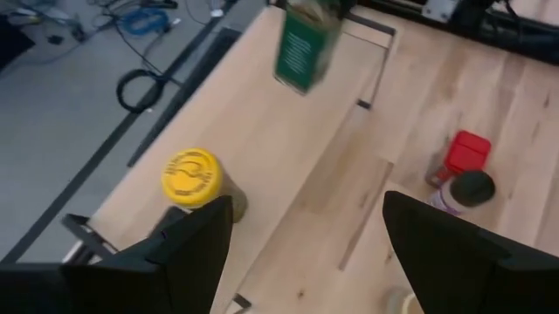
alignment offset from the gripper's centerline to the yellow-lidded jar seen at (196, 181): Left: 7.7 centimeters, down: 3.7 centimeters.
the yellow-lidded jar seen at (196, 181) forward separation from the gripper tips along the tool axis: 10.6 centimeters.
